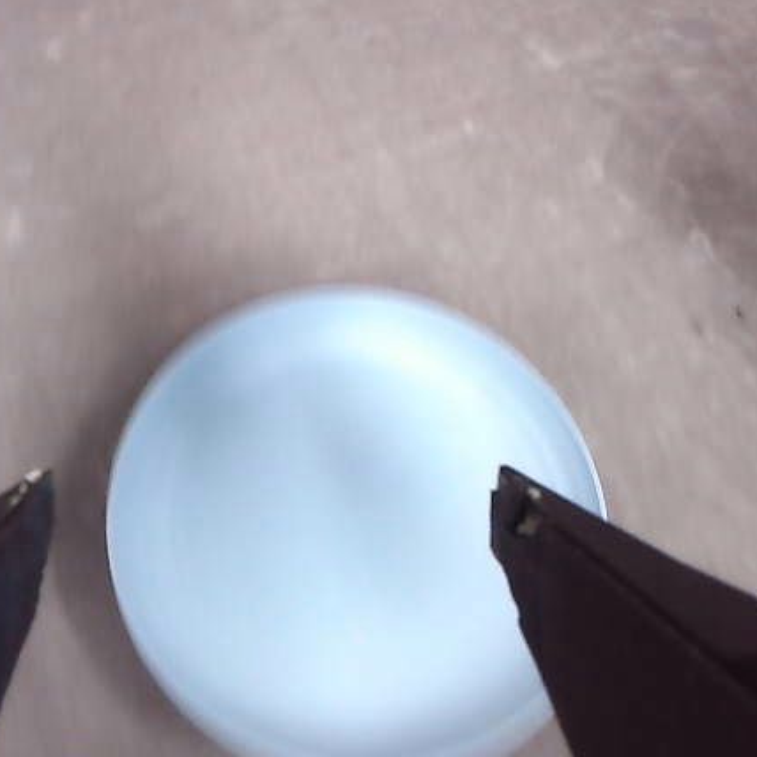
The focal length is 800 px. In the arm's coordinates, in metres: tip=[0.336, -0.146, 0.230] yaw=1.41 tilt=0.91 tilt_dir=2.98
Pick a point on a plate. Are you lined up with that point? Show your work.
Plate: pixel (317, 605)
Where the gripper would land if it went straight down: (272, 686)
Error right in the picture ≈ 0.018 m
Error up in the picture ≈ 0.030 m
Picture right, in the arm's axes = (cos(yaw), sin(yaw)) = (cos(1.41), sin(1.41)) = (0.160, 0.987)
Picture up, in the arm's axes = (-sin(yaw), cos(yaw)) = (-0.987, 0.160)
Move = error right × picture right + error up × picture up = 0.018 × (0.160, 0.987) + 0.030 × (-0.987, 0.160) = (-0.027, 0.023) m
Target = tip + move = (0.336, -0.146) + (-0.027, 0.023) = (0.309, -0.123) m
Distance to move = √((-0.027)² + 0.023²) = 0.035 m
Lined up (within 0.02 m)? 0.035 ≥ 0.02, so no
